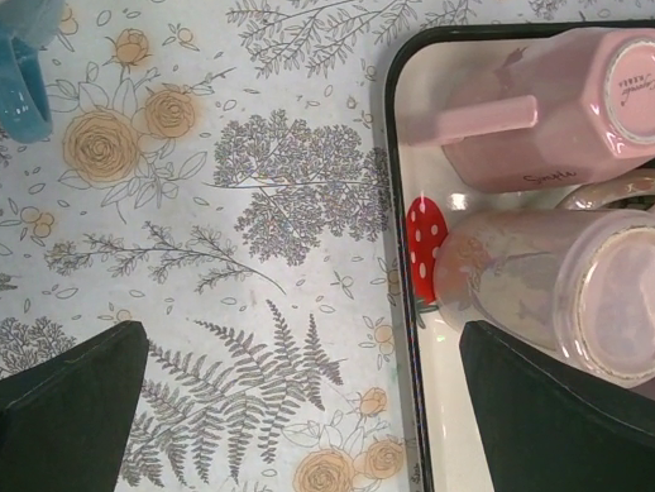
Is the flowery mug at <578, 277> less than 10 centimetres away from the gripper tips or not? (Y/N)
N
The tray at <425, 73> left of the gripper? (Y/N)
N
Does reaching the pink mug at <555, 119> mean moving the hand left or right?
Horizontally, the pink mug at <555, 119> is offset from the gripper to the right.
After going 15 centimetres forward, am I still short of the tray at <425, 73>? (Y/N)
Y
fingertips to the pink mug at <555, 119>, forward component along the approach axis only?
Measured along the approach axis, the fingertips are short of the pink mug at <555, 119> by 130 millimetres.
